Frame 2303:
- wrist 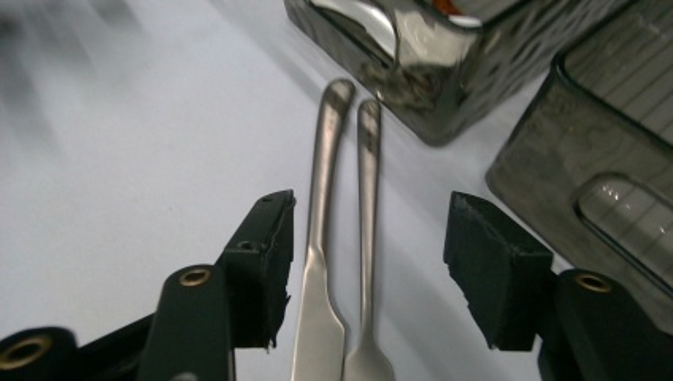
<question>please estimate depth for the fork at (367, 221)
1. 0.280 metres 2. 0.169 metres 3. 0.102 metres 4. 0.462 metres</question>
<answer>2.</answer>
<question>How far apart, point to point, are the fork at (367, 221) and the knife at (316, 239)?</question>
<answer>0.026 metres</answer>
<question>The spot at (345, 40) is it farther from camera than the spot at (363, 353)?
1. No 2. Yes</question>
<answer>2.</answer>
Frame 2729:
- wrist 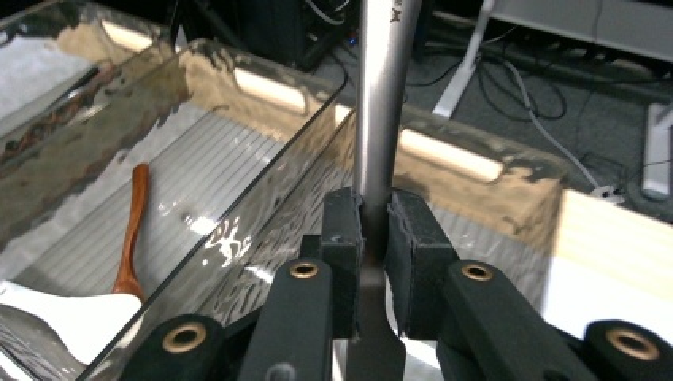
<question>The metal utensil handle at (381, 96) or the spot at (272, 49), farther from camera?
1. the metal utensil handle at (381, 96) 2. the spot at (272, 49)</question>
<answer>2.</answer>
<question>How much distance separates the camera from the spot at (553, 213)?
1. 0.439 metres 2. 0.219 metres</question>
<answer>2.</answer>
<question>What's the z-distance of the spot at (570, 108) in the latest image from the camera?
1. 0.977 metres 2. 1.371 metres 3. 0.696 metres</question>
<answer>2.</answer>
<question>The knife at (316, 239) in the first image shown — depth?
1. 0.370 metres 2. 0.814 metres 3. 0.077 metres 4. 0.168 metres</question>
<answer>4.</answer>
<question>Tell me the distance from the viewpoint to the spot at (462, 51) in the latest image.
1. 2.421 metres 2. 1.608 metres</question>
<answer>2.</answer>
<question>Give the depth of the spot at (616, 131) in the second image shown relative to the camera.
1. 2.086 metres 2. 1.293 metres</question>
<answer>2.</answer>
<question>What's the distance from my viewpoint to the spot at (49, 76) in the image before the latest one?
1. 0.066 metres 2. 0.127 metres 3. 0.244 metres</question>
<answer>3.</answer>
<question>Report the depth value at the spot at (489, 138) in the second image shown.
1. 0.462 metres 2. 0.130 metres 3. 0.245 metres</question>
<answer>3.</answer>
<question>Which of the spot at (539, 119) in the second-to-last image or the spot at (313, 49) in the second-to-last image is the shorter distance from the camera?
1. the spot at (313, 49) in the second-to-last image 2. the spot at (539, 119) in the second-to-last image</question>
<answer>2.</answer>
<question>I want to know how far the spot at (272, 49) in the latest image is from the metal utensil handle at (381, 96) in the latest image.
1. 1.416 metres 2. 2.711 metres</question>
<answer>1.</answer>
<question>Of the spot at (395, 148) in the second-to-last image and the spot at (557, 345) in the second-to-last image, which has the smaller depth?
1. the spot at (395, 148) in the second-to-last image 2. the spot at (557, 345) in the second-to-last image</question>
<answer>2.</answer>
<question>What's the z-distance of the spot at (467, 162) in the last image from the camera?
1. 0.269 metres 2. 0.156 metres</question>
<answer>1.</answer>
